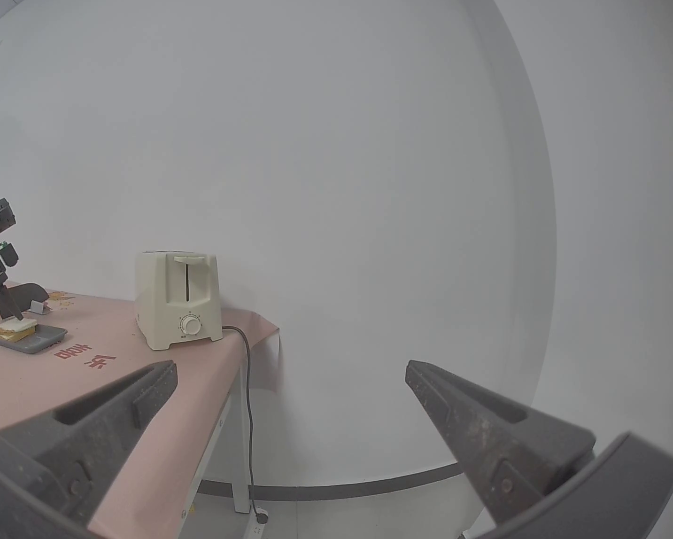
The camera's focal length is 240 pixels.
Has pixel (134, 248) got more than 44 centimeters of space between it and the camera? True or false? True.
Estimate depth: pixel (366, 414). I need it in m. 0.76
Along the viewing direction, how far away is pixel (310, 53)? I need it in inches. 25
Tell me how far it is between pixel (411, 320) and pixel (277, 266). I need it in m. 0.44
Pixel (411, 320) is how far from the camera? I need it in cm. 76
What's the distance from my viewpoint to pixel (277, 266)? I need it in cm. 67
